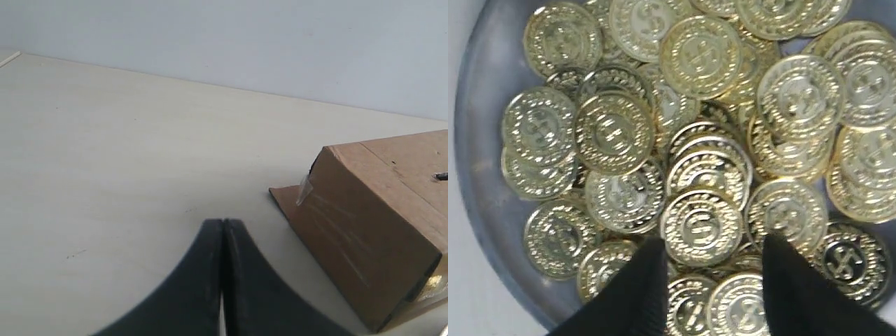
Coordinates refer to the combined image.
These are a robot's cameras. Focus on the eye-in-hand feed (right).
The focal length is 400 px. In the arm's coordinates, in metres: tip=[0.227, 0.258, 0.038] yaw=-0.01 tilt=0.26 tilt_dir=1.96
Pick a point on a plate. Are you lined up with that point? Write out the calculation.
Plate: at (481, 179)
Spot straight below the gripper: (722, 222)
Gap right in the picture ≈ -0.103 m
Gap up in the picture ≈ 0.015 m
Picture right, in the arm's axes = (cos(yaw), sin(yaw)) = (cos(-0.01), sin(-0.01)) = (1.000, -0.010)
Picture up, in the arm's axes = (-sin(yaw), cos(yaw)) = (0.010, 1.000)
Move = gap right × picture right + gap up × picture up = -0.103 × (1.000, -0.010) + 0.015 × (0.010, 1.000) = (-0.103, 0.016) m
New position = tip + move = (0.227, 0.258) + (-0.103, 0.016) = (0.124, 0.274) m
Distance to move = √((-0.103)² + 0.016²) = 0.104 m
Lined up (within 0.02 m)? 0.104 ≥ 0.02, so no
